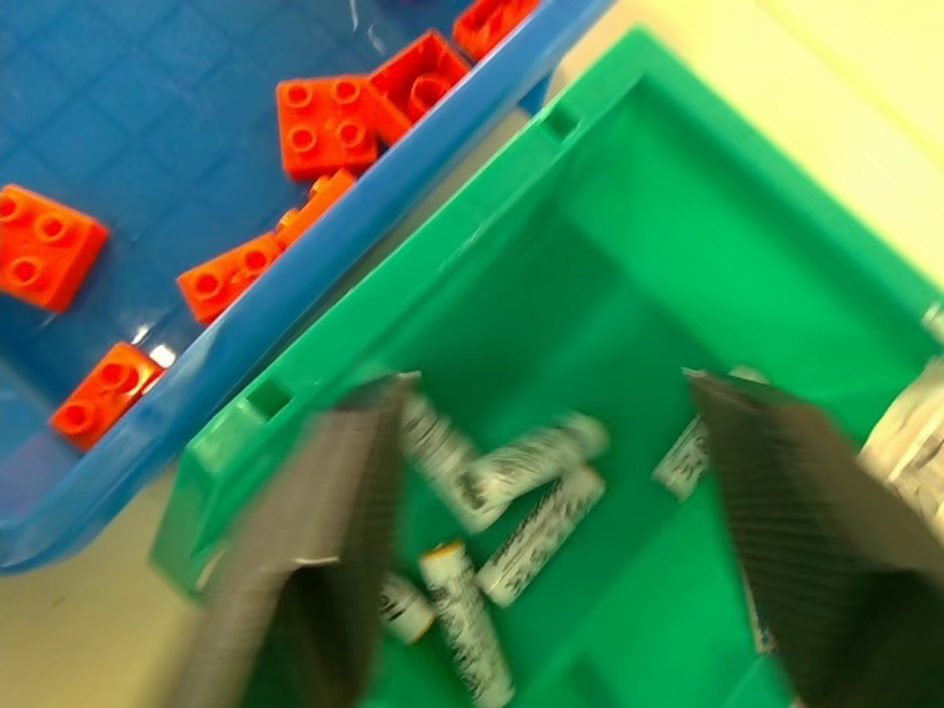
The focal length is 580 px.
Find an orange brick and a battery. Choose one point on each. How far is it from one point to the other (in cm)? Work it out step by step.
Orange brick: pixel (123, 376), depth: about 17.0 cm
Battery: pixel (477, 657), depth: about 16.9 cm
Offset across the image: about 13.3 cm
Depth offset = 17.0 - 16.9 = 0.1 cm
Distance = sqrt(offset across the image^2 + depth offset^2) = sqrt(13.3^2 + 0.1^2) = 13.3 cm
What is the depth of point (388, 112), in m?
0.19
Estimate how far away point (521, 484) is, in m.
0.18
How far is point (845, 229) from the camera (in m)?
0.13
